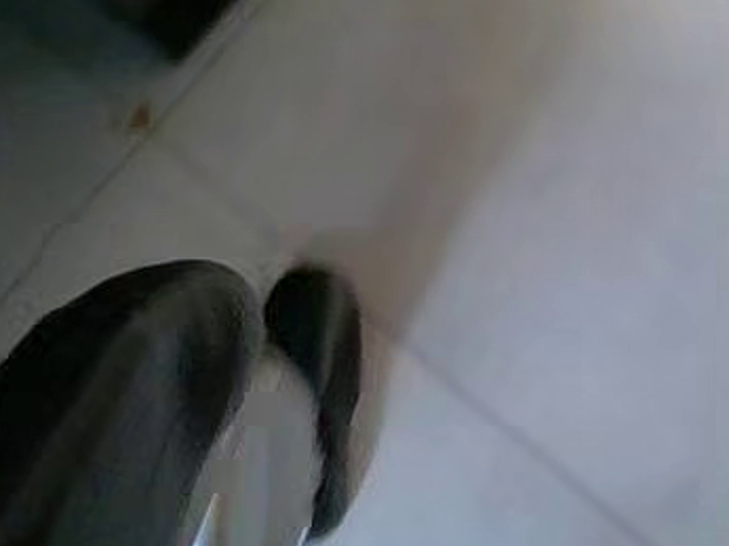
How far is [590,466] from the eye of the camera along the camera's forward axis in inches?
25.24

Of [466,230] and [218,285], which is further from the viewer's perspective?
[466,230]

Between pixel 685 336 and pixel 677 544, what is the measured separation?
16.2 cm

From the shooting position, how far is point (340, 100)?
62.5 cm

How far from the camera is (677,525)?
25.32 inches

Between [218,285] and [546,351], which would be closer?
[218,285]

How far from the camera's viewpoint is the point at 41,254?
63.2 cm

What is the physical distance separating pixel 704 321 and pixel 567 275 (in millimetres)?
114

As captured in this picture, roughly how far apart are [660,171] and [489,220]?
137 millimetres

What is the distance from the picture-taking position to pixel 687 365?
2.088 ft

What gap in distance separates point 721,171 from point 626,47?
0.120 m

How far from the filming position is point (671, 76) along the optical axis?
62.4 cm

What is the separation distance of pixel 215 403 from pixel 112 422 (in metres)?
0.029

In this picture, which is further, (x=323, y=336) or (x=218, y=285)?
(x=323, y=336)

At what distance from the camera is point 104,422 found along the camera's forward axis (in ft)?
0.224

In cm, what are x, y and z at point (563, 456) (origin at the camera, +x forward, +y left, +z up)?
(64.1, -15.2, -14.0)

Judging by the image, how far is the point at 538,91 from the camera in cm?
62.5

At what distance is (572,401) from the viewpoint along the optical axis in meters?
0.639

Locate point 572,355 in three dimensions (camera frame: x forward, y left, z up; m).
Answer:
(0.637, -0.158, -0.063)

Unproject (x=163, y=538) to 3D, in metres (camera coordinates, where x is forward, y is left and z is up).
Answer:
(0.086, 0.019, -0.026)

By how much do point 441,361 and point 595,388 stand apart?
0.120 m
